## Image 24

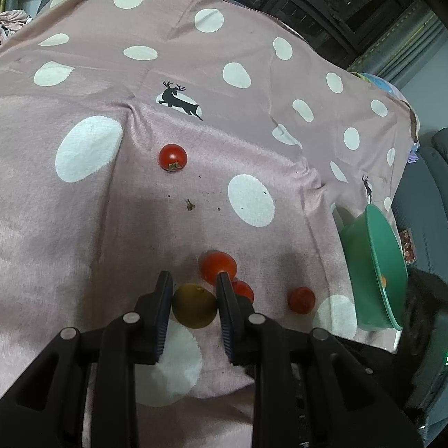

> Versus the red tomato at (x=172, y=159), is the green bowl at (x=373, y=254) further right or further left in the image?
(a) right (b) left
(a) right
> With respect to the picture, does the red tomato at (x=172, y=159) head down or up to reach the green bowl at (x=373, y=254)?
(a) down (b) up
(a) down
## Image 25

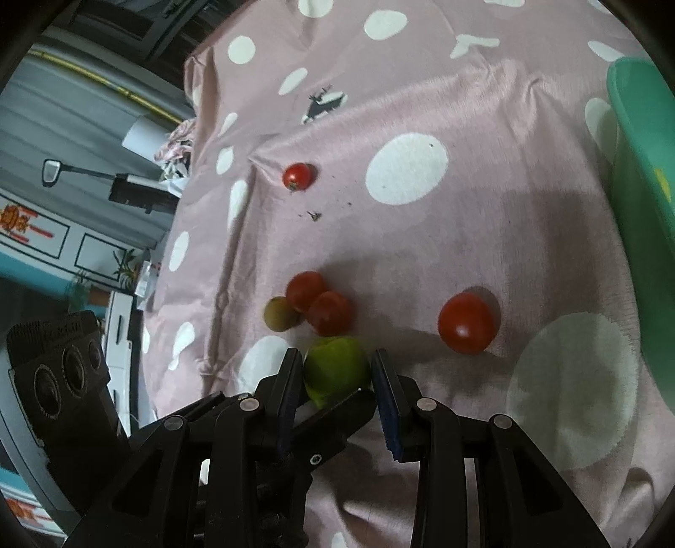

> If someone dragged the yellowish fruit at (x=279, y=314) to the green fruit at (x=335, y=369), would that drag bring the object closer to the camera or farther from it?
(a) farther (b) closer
(b) closer
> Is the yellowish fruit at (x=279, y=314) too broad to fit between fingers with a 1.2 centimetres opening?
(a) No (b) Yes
(b) Yes
